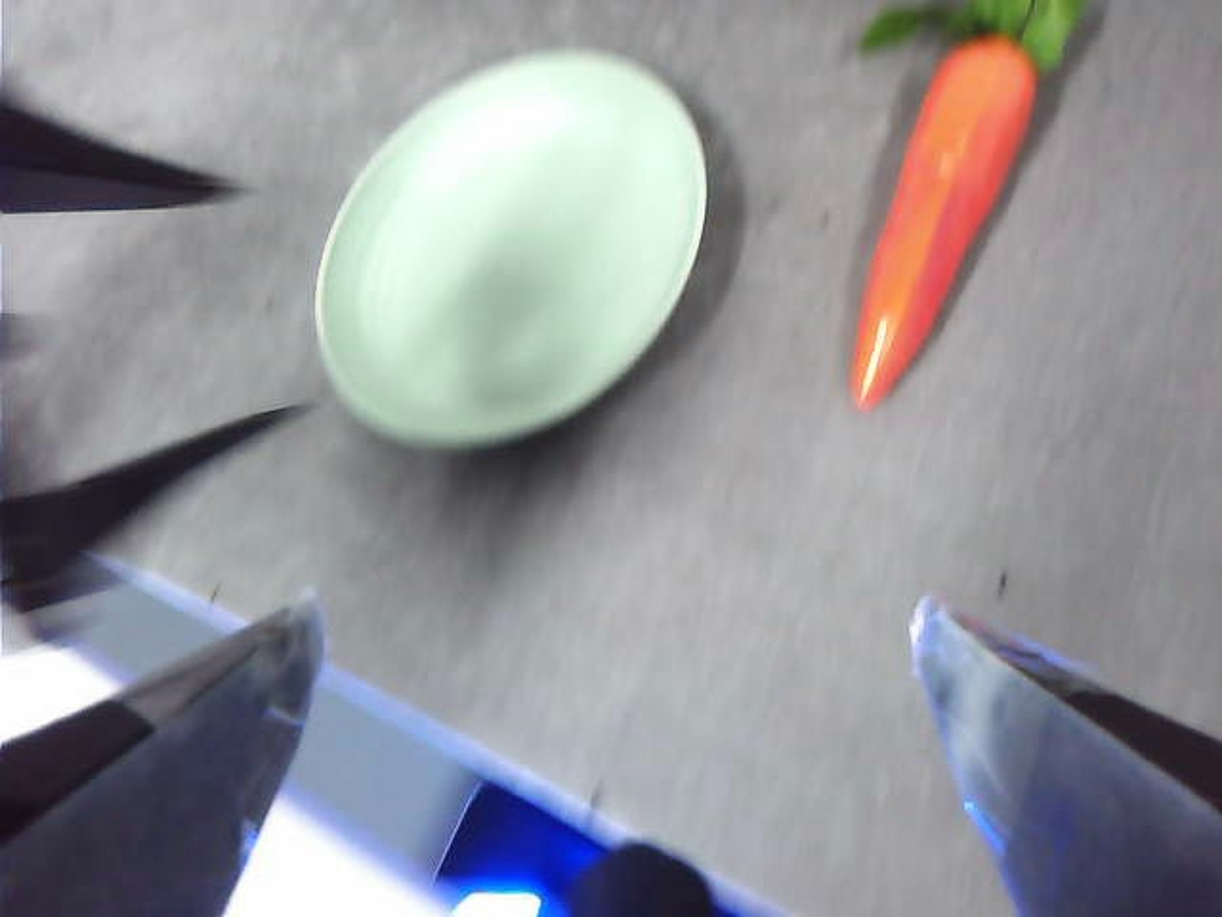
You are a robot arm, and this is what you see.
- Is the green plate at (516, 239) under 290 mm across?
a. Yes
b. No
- a. Yes
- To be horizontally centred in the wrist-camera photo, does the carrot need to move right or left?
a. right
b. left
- b. left
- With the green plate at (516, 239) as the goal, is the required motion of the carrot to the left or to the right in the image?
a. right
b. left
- b. left
